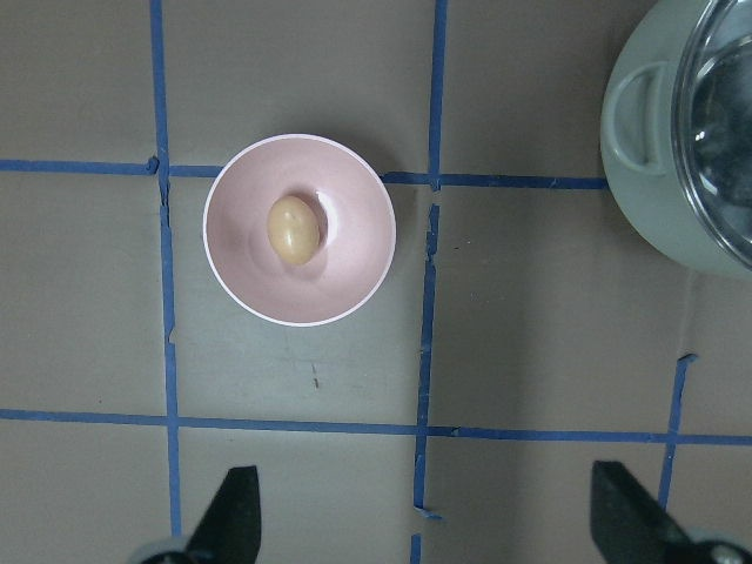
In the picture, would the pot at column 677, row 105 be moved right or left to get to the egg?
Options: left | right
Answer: left
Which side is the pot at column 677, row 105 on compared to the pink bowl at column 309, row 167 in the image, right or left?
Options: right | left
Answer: right
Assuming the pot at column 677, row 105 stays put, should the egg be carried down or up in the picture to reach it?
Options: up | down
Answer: up
